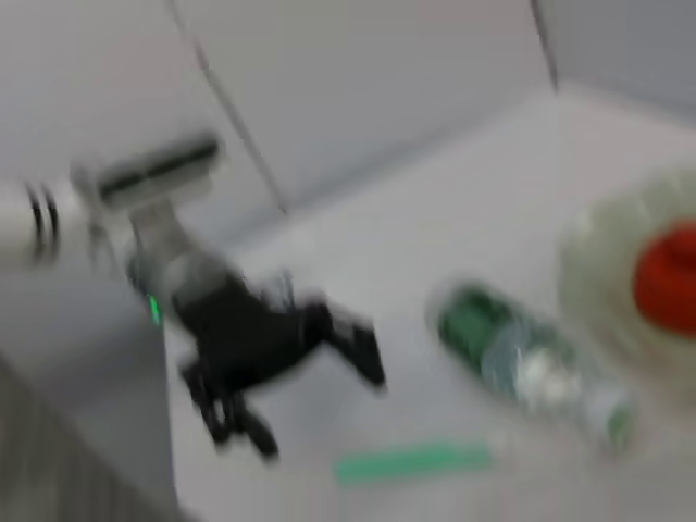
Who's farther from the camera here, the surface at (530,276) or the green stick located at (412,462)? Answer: The surface at (530,276) is further.
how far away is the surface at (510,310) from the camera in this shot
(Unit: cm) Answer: 48.1 centimetres.
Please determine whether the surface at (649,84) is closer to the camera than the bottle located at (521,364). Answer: no
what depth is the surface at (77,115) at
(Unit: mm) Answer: About 778 millimetres from the camera.
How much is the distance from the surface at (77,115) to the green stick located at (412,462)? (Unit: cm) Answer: Straight line: 57.2 centimetres.
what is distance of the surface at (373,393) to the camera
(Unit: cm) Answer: 54.9 centimetres, roughly.
